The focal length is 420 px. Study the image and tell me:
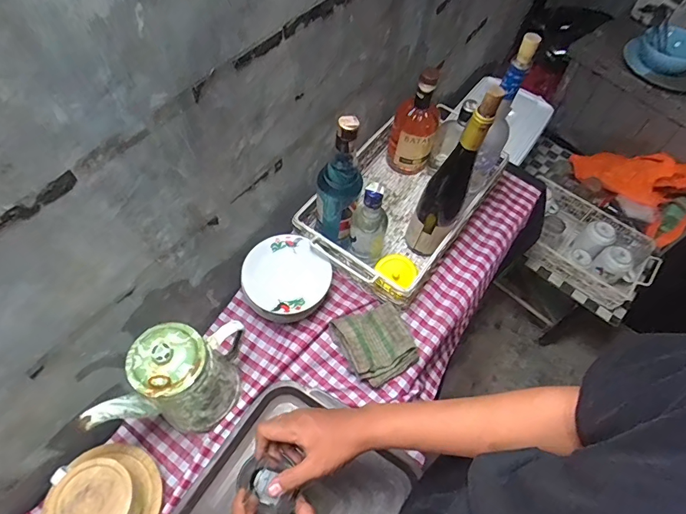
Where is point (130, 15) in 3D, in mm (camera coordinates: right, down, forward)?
(-179, -203, 351)

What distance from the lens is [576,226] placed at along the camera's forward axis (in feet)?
4.421

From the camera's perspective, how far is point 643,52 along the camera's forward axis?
3.990 ft

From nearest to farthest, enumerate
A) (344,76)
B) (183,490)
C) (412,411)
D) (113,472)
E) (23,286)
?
(23,286) → (412,411) → (113,472) → (183,490) → (344,76)

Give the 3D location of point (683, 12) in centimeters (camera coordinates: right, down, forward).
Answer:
(118.3, -84.9, 145.2)

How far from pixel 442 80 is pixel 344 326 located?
92.4cm

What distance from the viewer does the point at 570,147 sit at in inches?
58.32

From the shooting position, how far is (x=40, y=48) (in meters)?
0.311

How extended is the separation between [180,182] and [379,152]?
1.777 feet

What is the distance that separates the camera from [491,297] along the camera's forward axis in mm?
1587

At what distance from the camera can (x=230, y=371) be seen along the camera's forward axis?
0.679 m

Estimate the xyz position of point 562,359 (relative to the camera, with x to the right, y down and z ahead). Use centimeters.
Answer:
(80.6, 37.5, 153.3)

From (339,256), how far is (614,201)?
1.045 metres

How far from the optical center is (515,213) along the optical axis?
0.891m

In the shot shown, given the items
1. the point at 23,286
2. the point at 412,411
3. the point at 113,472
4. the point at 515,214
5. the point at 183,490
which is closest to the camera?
the point at 23,286

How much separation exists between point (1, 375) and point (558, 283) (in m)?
1.282

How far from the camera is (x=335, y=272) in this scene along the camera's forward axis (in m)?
0.791

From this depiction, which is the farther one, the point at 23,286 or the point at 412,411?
the point at 412,411

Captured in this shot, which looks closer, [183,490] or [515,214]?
[183,490]

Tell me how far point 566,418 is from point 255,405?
1.530 ft

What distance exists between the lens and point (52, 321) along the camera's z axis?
1.508 feet

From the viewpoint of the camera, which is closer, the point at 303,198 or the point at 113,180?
the point at 113,180

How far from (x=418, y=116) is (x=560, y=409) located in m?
0.587
